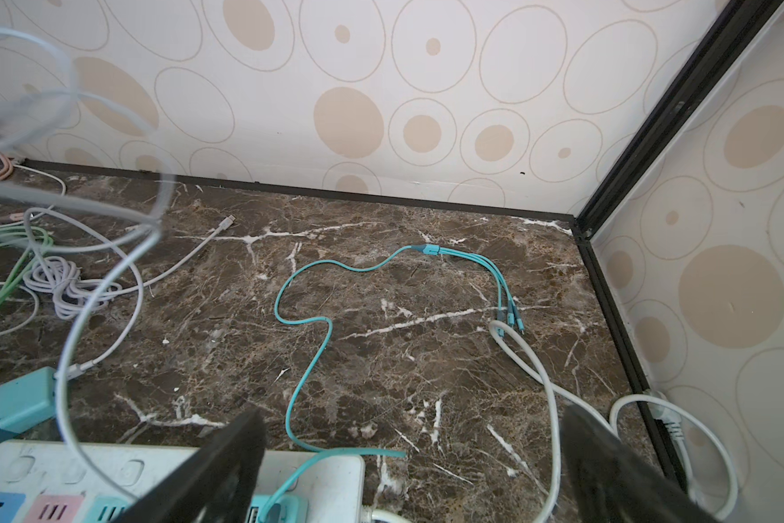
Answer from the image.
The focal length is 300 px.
Depth aside, aligning with the white power strip needs a move of 27 cm to the left and 17 cm down.
The approach-axis offset between the TCP and the white power strip is 7 cm.
